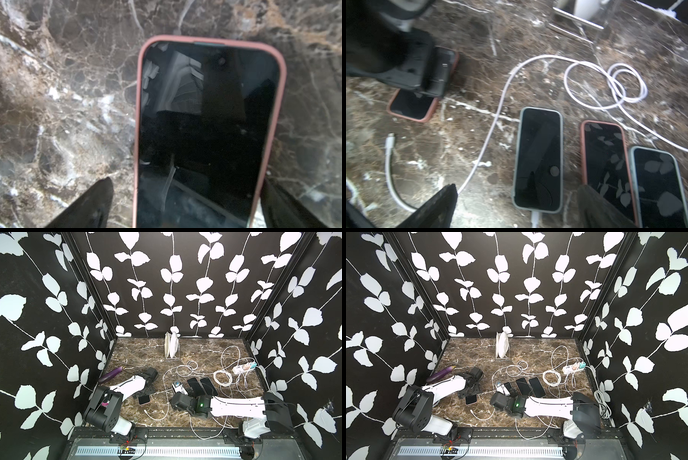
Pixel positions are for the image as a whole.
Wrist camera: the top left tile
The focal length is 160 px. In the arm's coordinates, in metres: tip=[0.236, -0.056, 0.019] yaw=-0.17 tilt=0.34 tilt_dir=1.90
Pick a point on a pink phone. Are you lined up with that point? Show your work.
Pink phone: at (207, 130)
Going straight down, the gripper lands at: (185, 183)
Gap right in the picture ≈ 0.013 m
Gap up in the picture ≈ 0.033 m
Picture right, in the arm's axes = (cos(yaw), sin(yaw)) = (cos(-0.17), sin(-0.17)) = (0.986, -0.169)
Picture up, in the arm's axes = (-sin(yaw), cos(yaw)) = (0.169, 0.986)
Move = gap right * picture right + gap up * picture up = 0.013 * (0.986, -0.169) + 0.033 * (0.169, 0.986) = (0.018, 0.030) m
Goal = tip + move = (0.236, -0.056) + (0.018, 0.030) = (0.254, -0.026) m
Distance to move = sqrt(0.018^2 + 0.030^2) = 0.035 m
Lined up (within 0.02 m)? 0.035 >= 0.02, so no
